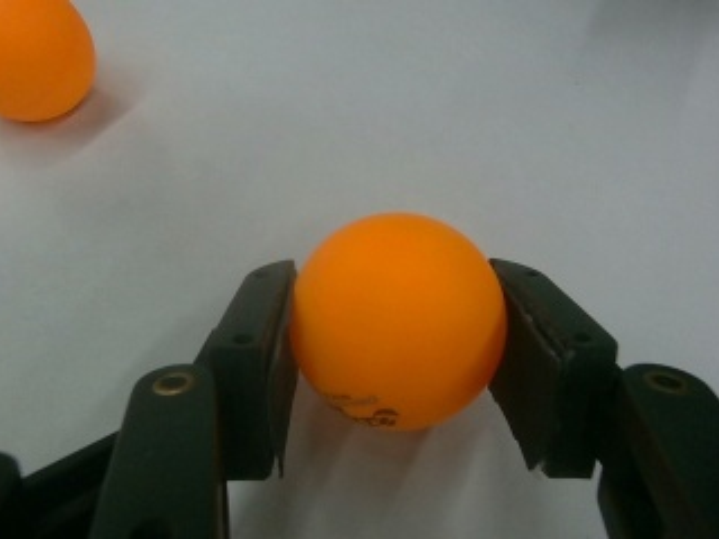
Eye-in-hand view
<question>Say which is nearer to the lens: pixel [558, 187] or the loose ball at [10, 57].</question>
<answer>loose ball at [10, 57]</answer>
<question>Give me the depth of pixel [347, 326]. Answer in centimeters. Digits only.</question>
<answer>6.9</answer>
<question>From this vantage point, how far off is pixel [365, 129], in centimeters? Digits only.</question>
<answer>16.1</answer>
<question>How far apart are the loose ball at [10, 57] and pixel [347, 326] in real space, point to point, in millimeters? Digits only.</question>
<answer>122</answer>
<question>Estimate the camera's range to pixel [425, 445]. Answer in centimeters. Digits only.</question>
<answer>11.0</answer>
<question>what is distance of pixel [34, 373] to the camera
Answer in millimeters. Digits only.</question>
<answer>107</answer>
